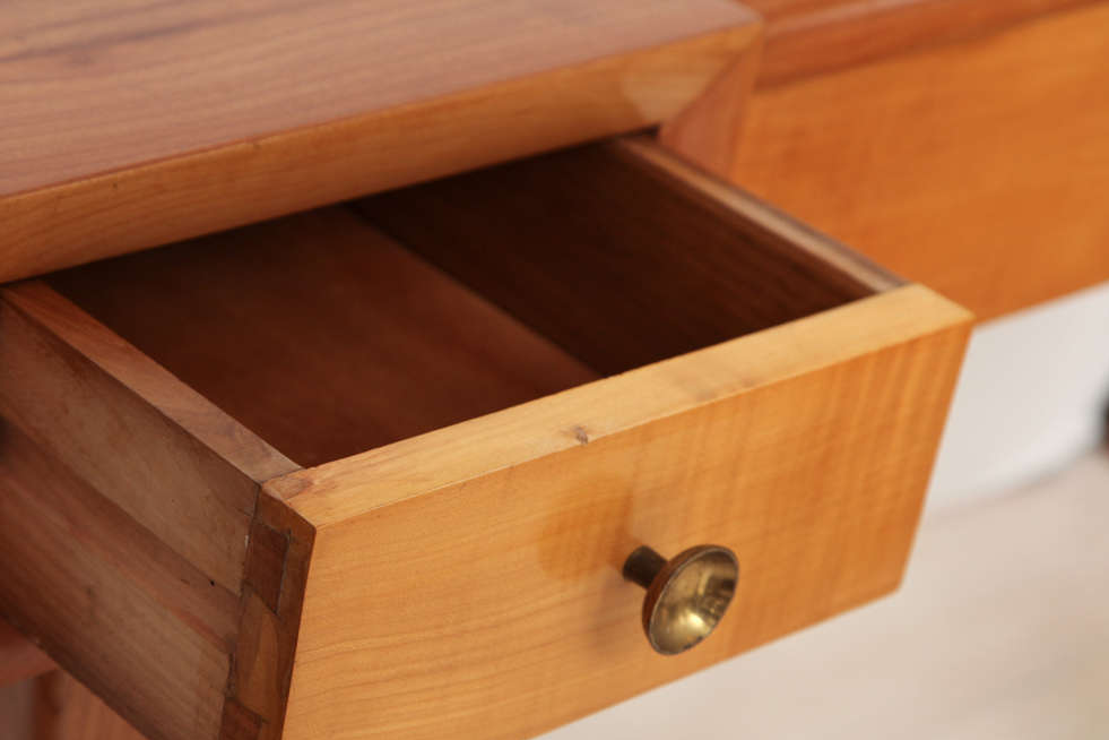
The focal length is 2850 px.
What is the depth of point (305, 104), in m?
0.84
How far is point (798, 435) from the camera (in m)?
0.84
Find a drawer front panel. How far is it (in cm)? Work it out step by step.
Pixel: (559, 524)
Edge pixels: (292, 697), (958, 361)
Size in pixels = sqrt((958 - 292)^2 + (697 - 361)^2) = 746 px
Actual size ≈ 21.0 cm
Distance from the camera = focal length * actual size / size in pixels = 2850 * 21.0 / 746 = 80.2 cm
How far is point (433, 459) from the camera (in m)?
0.75
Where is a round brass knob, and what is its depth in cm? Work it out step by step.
Pixel: (683, 593)
Edge pixels: (646, 635), (724, 547)
Size in pixels = sqrt((724 - 646)^2 + (635 - 547)^2) = 118 px
Actual size ≈ 3.4 cm
Distance from the camera = focal length * actual size / size in pixels = 2850 * 3.4 / 118 = 82.1 cm
